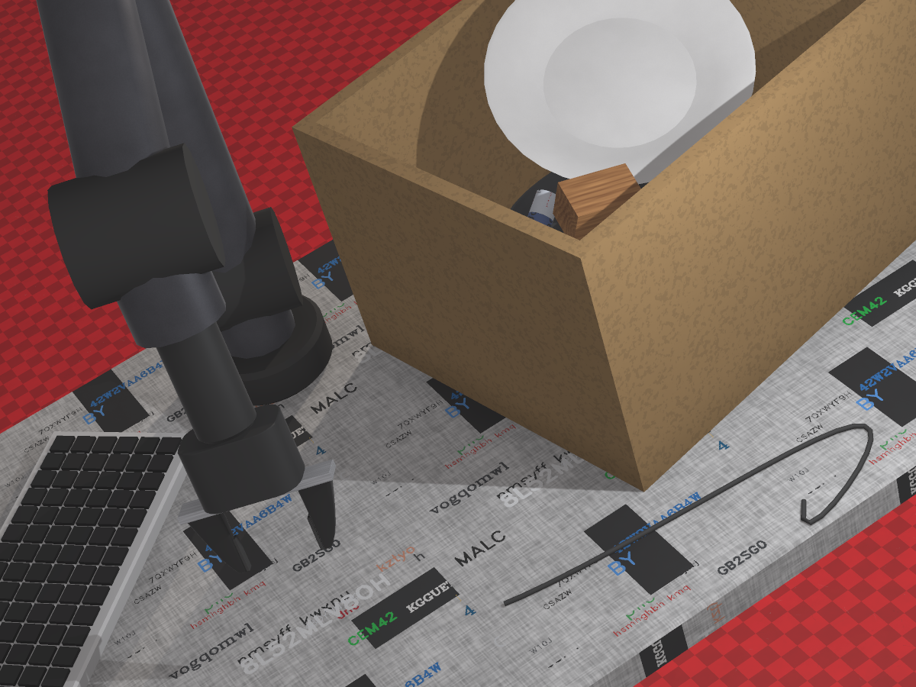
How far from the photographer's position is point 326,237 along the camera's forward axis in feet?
11.08

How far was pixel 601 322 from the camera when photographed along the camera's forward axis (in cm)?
139.4

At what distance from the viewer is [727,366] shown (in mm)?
1511

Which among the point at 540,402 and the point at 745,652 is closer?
the point at 540,402

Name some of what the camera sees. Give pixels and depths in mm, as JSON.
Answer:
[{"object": "plate", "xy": [616, 80], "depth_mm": 1562}]

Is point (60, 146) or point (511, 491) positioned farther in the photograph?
point (60, 146)

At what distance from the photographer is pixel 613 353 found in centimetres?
141.5

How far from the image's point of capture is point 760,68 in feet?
5.76

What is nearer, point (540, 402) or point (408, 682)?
point (408, 682)

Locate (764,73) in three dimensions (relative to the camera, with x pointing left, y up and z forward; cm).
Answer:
(-25.6, 22.5, 175.7)

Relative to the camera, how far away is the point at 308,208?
135.71 inches

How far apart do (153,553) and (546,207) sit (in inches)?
15.49

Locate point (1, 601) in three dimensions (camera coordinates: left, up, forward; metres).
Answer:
(0.336, -0.190, 1.551)

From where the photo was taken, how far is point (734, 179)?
4.718ft

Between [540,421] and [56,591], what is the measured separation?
376mm

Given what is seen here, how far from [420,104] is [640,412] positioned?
0.32 metres

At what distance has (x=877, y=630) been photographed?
2518mm

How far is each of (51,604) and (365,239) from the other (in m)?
0.35
